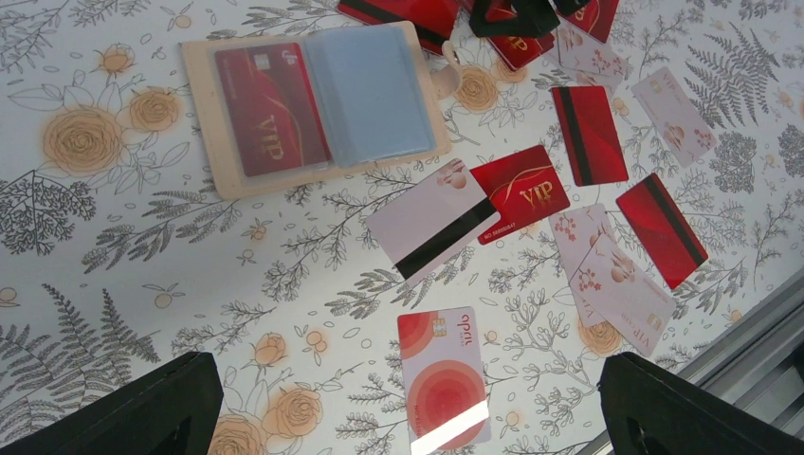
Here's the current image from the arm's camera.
With pixel rows counted downward from the top edge, which has the smaller row number, the pale VIP card at x=687, y=136 or the red VIP card at x=651, y=212? the pale VIP card
Scanning the photo bottom row first and moving up, which gets encountered later, the red VIP card at x=651, y=212 or the pale VIP card at x=687, y=136? the pale VIP card
